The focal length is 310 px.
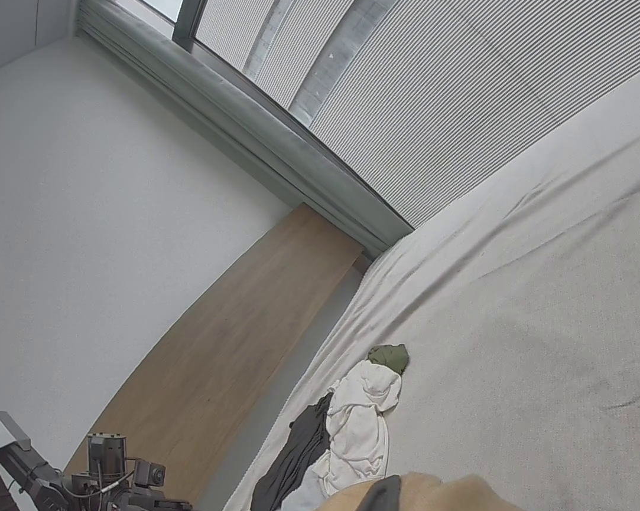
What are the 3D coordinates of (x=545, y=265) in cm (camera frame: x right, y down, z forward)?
(31.6, 0.2, 35.9)

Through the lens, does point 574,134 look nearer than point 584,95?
Yes

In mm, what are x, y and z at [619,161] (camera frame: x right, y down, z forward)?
(478, -190, 356)

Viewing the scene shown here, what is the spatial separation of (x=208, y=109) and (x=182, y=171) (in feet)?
1.033

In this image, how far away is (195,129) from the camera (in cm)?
162.5

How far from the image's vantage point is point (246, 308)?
3.846ft

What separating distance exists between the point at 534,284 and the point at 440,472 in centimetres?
28.2

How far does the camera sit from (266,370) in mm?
1064

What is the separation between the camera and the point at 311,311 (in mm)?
1264

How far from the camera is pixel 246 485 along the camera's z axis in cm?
71.5

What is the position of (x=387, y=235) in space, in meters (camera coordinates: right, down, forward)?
(0.310, -0.101, 1.428)

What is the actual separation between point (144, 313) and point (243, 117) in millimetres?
916

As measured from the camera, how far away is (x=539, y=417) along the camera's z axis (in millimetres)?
204

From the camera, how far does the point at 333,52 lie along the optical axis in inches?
48.16

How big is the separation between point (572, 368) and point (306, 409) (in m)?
0.635

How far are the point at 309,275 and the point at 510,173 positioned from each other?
892mm

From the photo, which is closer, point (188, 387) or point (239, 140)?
point (188, 387)

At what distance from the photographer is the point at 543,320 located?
291 millimetres

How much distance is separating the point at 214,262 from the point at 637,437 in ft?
4.490

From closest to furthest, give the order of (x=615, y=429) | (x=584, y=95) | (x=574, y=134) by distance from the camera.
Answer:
(x=615, y=429) < (x=574, y=134) < (x=584, y=95)

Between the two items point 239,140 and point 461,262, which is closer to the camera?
point 461,262

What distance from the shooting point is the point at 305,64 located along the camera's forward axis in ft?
4.348

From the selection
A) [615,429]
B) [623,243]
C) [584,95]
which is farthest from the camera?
[584,95]
